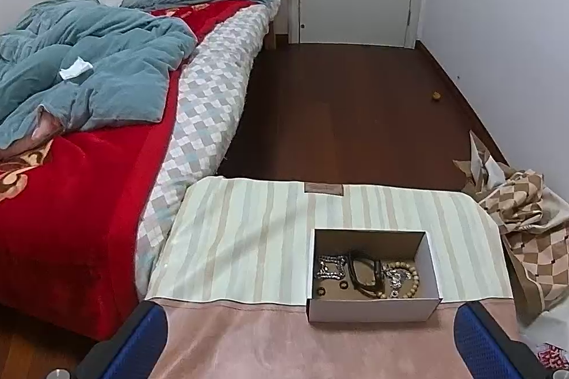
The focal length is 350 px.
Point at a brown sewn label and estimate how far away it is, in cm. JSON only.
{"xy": [310, 187], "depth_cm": 68.0}
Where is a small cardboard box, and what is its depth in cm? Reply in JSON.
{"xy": [349, 307], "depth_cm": 45.0}
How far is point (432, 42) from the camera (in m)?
2.122
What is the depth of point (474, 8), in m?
1.485
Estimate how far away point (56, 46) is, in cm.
84.8
